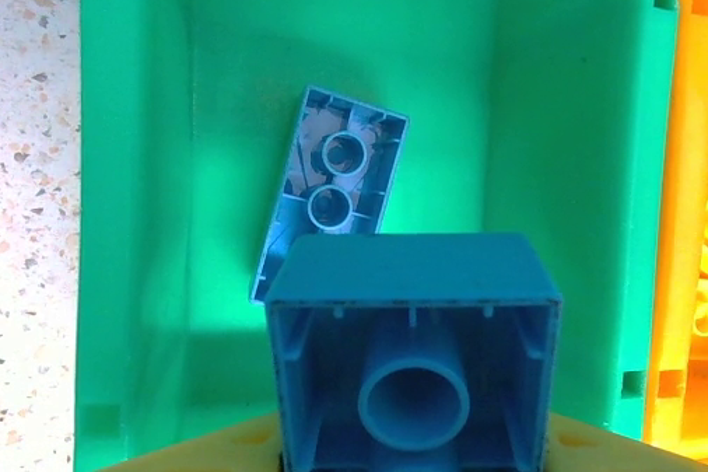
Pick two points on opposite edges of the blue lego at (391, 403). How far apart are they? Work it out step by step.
Physical size ≈ 3.1 cm
Opposite edges: (280, 403), (547, 403)
Size in pixels = 547 - 280 = 267 px
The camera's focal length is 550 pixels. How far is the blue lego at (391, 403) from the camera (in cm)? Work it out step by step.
Depth = focal length · physical size / size in pixels = 550 · 3.1 / 267 = 6.4 cm
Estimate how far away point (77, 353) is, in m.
0.097
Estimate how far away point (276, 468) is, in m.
0.069
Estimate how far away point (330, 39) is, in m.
0.177
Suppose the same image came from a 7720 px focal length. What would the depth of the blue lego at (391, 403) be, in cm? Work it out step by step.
Depth = focal length · physical size / size in pixels = 7720 · 3.1 / 267 = 89.6 cm
